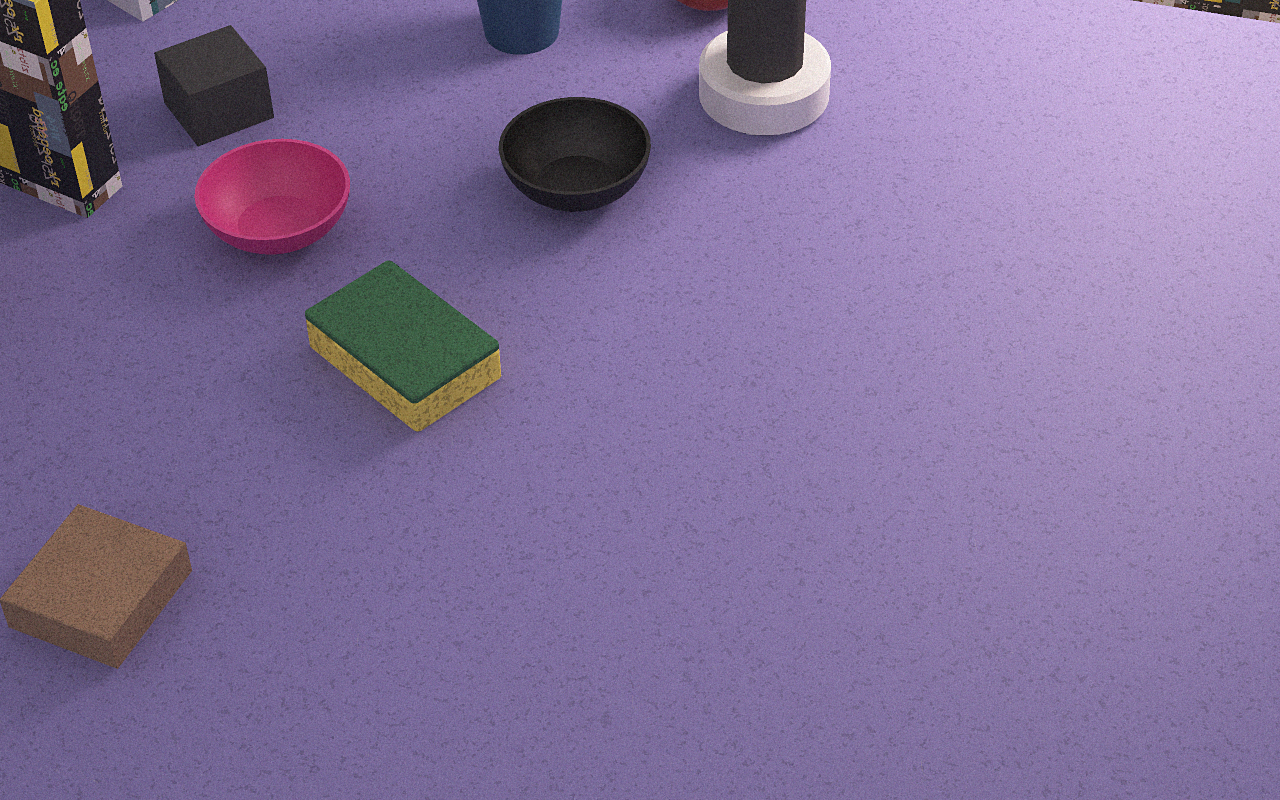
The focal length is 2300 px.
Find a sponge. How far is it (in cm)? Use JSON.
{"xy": [403, 345], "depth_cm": 145.1}
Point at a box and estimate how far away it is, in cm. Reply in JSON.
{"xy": [214, 85], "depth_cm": 161.4}
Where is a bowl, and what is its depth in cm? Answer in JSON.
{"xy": [575, 152], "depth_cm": 162.2}
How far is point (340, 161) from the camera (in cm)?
157.3
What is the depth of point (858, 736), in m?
1.277
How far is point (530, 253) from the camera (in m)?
1.557
